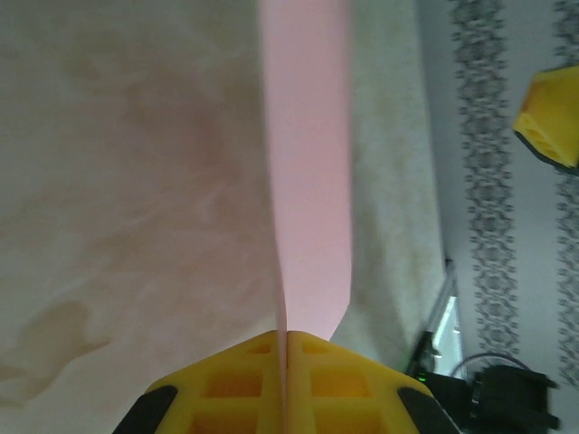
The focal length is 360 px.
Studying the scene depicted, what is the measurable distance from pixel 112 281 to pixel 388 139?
0.360 meters

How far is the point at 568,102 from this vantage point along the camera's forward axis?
0.187 meters

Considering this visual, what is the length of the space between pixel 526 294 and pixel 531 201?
0.179 m

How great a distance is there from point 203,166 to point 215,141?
1.8 cm

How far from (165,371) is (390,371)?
0.135m

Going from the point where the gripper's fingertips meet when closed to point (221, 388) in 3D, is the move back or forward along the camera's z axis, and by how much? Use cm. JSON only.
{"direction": "back", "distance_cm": 2.1}

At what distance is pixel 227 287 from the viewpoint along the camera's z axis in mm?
206

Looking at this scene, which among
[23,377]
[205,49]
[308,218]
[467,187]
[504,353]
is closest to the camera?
[23,377]

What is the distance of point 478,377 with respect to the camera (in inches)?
16.79

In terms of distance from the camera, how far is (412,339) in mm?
489

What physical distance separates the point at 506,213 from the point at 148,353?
0.650m

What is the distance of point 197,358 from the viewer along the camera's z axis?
18.8cm

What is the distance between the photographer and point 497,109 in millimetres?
578

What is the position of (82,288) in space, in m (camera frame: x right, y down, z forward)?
(-0.081, 0.028, 0.142)

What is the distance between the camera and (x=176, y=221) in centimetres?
17.9

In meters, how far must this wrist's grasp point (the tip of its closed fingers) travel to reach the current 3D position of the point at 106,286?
0.094

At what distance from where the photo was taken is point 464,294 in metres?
0.712

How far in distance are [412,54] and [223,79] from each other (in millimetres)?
415

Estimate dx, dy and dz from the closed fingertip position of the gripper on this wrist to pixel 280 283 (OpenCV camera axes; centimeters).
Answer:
(-0.3, 1.0, 15.4)

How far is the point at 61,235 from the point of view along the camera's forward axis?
13.6cm

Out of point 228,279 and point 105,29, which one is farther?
point 228,279

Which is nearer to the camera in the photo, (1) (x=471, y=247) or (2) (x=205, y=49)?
(2) (x=205, y=49)

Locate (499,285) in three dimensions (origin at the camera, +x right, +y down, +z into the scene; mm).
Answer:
(410, 124, 669)

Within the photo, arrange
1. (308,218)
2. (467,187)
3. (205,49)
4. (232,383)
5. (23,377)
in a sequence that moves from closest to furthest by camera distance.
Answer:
(232,383)
(23,377)
(205,49)
(308,218)
(467,187)

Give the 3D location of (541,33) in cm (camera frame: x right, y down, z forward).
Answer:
(37.9, -27.4, 51.7)

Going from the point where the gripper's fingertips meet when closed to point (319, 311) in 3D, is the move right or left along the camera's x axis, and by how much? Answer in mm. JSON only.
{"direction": "right", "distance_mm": 29}

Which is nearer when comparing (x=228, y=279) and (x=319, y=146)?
(x=228, y=279)
